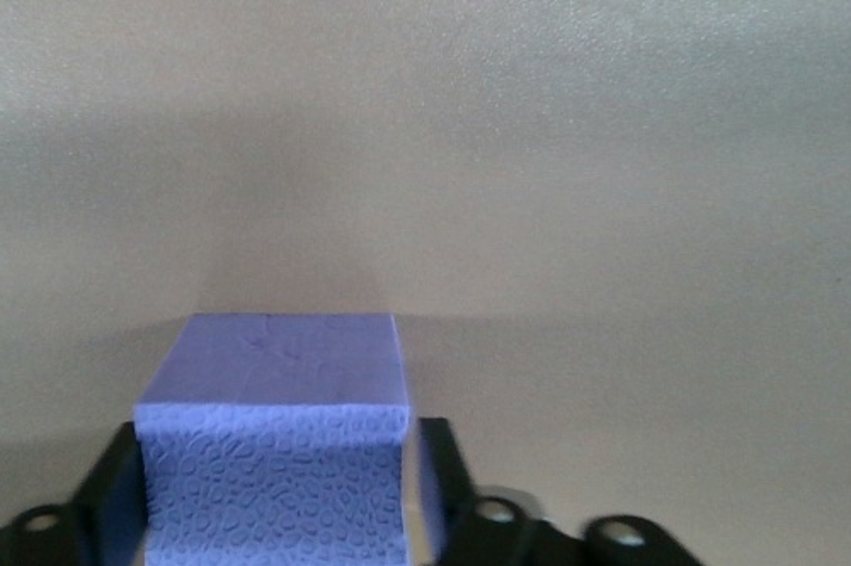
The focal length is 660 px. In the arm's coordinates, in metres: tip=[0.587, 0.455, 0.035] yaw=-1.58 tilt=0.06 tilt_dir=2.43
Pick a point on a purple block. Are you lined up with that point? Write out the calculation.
Purple block: pixel (274, 415)
Going straight down, the gripper lands at: (285, 446)
Error right in the picture ≈ 0.001 m
Error up in the picture ≈ 0.021 m
Picture right, in the arm's axes = (cos(yaw), sin(yaw)) = (cos(-1.58), sin(-1.58)) = (-0.009, -1.000)
Picture up, in the arm's axes = (-sin(yaw), cos(yaw)) = (1.000, -0.009)
Move = error right · picture right + error up · picture up = 0.001 · (-0.009, -1.000) + 0.021 · (1.000, -0.009) = (0.021, -0.001) m
New position = tip + move = (0.587, 0.455) + (0.021, -0.001) = (0.608, 0.454) m
Distance to move = √(0.021² + (-0.001)²) = 0.021 m
Lined up (within 0.02 m)? 0.021 ≥ 0.02, so no
